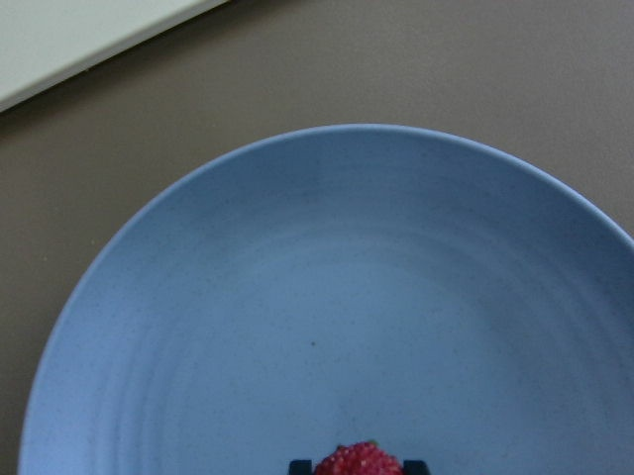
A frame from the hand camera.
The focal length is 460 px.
farther from viewpoint the strawberry at (359, 461) vs point (107, 140) ... Point (107, 140).
camera-to-point (125, 194) distance ... 20.2cm.
camera range to the plate at (337, 298) ... 17.7cm.
point (579, 151) camera range ... 17.7cm.
